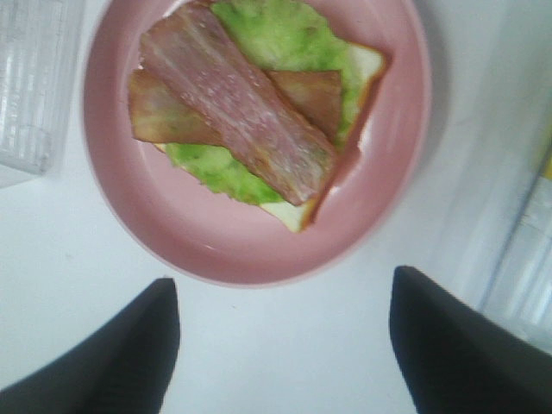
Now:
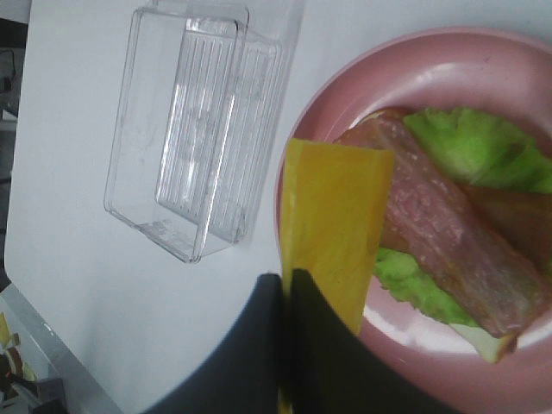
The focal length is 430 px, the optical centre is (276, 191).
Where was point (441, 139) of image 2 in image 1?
[246, 30]
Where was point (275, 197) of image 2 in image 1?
[81, 105]
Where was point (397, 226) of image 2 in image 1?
[210, 119]
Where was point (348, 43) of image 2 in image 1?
out of view
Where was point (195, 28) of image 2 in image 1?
out of view
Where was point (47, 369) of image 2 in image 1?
out of view
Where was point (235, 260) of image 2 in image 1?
[43, 190]
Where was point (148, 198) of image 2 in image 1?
out of view
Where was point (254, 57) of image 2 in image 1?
out of view
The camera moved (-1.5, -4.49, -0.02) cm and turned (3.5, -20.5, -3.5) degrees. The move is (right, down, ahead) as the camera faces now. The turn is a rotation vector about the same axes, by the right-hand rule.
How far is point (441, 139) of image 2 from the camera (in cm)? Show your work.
Match in image 1: (246, 30)
Lens distortion: small
Without the rotation = (246, 30) rotated by (-3.5, 20.5, 3.5) degrees = (412, 56)
Disparity in y = 56 - 139 = -83 px
Pixels from centre = 56 - 191 = -135 px
Depth = (focal length * move down - pixels from centre * move ahead) / disparity = (430 * (-4.49) - (-135) * (-0.02)) / (-83) = (-1930.7 - 2.7) / (-83) = -1933.4 / (-83) = 23.3 cm
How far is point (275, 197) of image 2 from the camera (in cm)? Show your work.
Match in image 1: (81, 105)
Lens distortion: small
Without the rotation = (81, 105) rotated by (-3.5, 20.5, 3.5) degrees = (252, 132)
Disparity in y = 132 - 197 = -65 px
Pixels from centre = 132 - 191 = -59 px
Depth = (focal length * move down - pixels from centre * move ahead) / disparity = (430 * (-4.49) - (-59) * (-0.02)) / (-65) = (-1930.7 - 1.18) / (-65) = -1931.88 / (-65) = 29.7 cm
